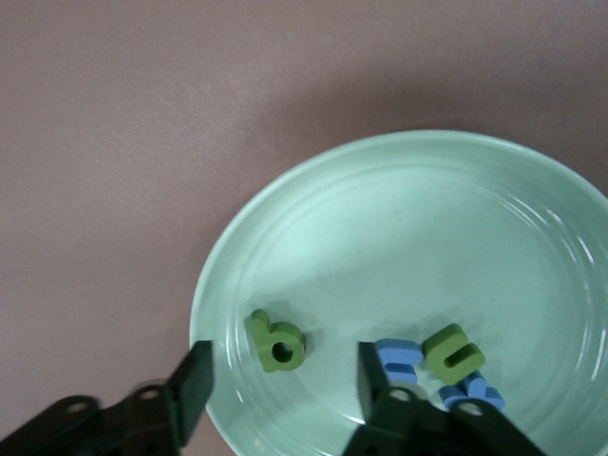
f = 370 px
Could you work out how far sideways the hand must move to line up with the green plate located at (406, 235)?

Right: 0.056 m

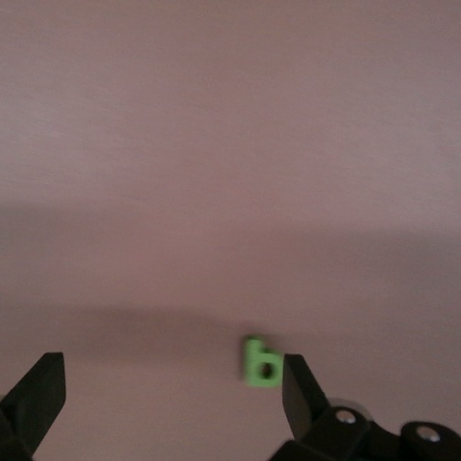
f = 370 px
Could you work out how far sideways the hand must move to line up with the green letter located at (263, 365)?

Right: 0.054 m

